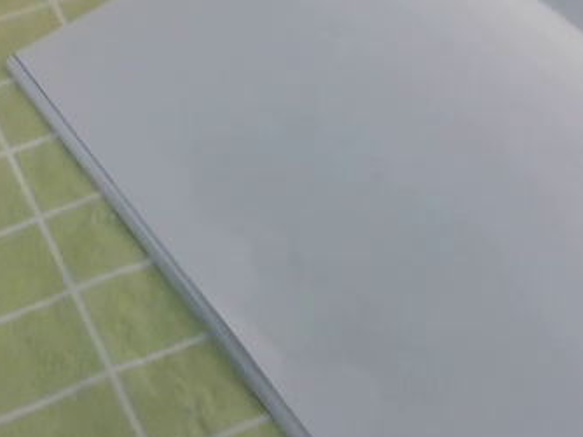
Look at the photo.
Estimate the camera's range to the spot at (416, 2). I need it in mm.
It's about 470 mm away.
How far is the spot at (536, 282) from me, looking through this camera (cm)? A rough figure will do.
The spot at (536, 282) sits about 37 cm away.
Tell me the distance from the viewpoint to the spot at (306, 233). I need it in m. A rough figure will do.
It's roughly 0.39 m from the lens.
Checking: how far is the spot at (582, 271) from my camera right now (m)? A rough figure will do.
0.38 m, roughly.
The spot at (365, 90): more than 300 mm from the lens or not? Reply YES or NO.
YES.
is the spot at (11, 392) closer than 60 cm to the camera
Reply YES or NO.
YES.
